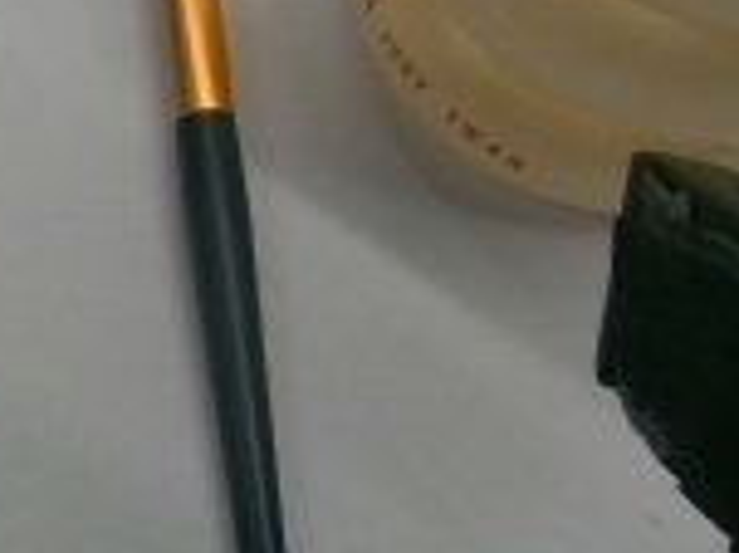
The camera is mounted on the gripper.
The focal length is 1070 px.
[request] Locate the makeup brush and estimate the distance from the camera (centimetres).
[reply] [217, 217], 20.6 centimetres
